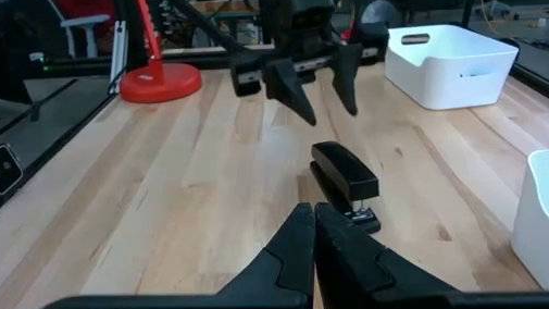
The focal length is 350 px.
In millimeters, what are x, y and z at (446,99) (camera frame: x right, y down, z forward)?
(251, -80, 508)

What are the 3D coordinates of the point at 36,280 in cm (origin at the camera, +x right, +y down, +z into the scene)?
(-19.5, 10.3, 29.2)

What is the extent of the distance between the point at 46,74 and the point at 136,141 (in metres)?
0.443

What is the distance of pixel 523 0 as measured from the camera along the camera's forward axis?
433.8cm

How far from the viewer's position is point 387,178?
38.0cm

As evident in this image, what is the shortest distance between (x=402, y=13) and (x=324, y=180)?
333.1 centimetres

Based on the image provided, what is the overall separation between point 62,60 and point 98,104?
0.867 feet

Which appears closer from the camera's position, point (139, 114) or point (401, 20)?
point (139, 114)

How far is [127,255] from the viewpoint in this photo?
31.1 cm

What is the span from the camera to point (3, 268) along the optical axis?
0.307 meters

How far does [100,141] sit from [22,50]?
429mm

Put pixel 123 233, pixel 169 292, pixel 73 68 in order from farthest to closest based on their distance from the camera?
1. pixel 73 68
2. pixel 123 233
3. pixel 169 292

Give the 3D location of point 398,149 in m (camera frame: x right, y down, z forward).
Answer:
(0.153, -0.006, 0.432)

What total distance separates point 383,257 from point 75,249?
0.328 metres

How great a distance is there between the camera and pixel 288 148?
0.449 m

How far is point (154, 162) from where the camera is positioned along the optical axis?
1.445ft

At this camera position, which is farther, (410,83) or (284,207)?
(410,83)

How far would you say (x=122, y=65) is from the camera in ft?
2.256

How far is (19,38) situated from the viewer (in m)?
0.741

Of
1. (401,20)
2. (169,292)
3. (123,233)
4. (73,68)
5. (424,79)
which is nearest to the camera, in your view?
(169,292)

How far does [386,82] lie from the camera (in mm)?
622

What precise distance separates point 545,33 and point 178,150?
4.436 m

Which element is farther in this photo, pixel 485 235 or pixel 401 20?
pixel 401 20
